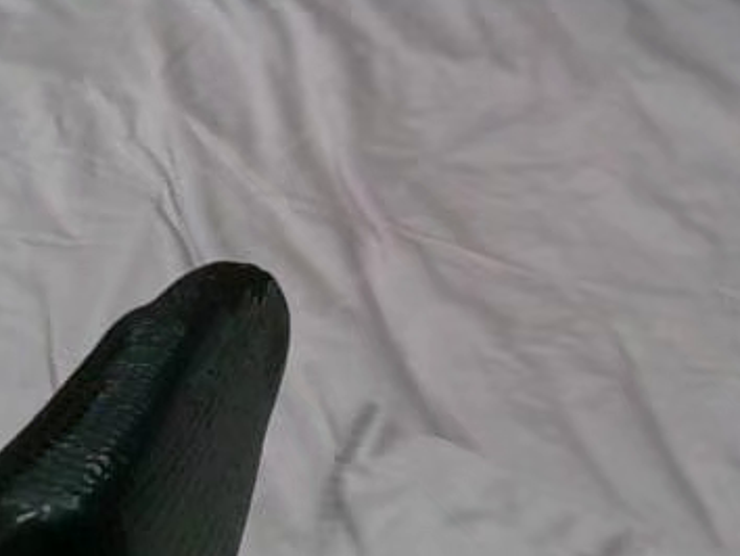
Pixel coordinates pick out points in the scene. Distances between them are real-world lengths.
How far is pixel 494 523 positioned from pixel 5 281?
1.141 ft

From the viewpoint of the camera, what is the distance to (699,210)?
0.50 metres

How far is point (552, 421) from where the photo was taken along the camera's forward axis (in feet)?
1.31

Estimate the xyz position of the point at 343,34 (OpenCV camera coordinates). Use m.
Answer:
(-0.021, -0.210, 0.728)

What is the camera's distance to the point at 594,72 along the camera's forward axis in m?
0.64

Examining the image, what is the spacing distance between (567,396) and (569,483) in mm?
52

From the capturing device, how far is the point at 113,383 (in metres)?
0.07

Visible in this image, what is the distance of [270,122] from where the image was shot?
0.64 metres

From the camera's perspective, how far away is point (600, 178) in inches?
21.35

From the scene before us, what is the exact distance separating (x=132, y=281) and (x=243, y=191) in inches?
3.87

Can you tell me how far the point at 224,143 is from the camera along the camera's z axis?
631 mm

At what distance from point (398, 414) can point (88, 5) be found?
59.0 cm

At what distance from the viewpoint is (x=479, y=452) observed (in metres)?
0.39

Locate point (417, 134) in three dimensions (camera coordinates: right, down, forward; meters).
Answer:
(0.035, -0.104, 0.609)

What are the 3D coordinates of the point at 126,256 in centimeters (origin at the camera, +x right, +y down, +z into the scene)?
(-14.9, -1.4, 55.2)

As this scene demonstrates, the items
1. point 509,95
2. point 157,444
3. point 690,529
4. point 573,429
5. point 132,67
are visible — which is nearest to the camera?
point 157,444

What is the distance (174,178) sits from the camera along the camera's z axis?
607mm

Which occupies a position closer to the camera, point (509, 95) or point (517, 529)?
point (517, 529)

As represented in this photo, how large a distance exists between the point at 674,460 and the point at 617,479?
28 mm

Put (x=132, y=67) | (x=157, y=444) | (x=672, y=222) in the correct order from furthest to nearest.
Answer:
(x=132, y=67) > (x=672, y=222) > (x=157, y=444)

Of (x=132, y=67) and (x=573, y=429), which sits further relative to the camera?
(x=132, y=67)

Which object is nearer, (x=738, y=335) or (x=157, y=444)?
(x=157, y=444)

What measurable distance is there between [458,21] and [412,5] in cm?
5.6
